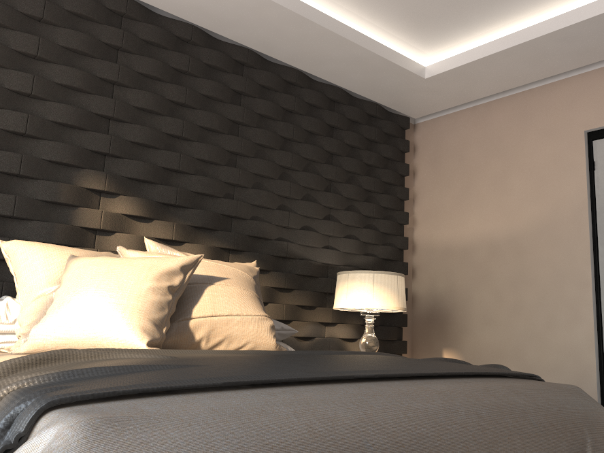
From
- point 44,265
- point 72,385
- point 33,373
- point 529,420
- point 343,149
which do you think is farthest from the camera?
point 343,149

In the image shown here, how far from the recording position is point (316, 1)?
3578 mm

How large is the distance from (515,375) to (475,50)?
8.12 ft

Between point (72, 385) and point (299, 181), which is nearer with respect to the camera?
point (72, 385)

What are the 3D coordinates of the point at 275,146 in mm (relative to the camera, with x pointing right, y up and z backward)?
(-167, 520, -3907)

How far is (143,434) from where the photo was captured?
3.29ft

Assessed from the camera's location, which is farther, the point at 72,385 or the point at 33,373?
the point at 33,373

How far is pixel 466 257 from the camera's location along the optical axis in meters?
4.39

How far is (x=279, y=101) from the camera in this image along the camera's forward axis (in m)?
3.99

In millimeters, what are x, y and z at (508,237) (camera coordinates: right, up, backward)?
(1460, -80, -4136)

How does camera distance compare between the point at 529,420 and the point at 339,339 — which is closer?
the point at 529,420

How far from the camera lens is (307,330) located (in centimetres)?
390

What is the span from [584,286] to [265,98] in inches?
93.3

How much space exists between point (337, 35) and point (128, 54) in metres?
1.21

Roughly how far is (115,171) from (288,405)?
7.59 feet

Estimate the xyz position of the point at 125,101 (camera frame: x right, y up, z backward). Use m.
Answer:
(-0.95, 0.67, -3.30)

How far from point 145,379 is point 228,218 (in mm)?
2440

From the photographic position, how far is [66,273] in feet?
7.27

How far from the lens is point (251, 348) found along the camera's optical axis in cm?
235

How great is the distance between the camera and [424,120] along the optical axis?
4.93 meters

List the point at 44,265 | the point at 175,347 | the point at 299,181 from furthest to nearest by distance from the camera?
the point at 299,181
the point at 44,265
the point at 175,347

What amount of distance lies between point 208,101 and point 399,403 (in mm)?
2663

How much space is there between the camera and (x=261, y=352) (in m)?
2.03
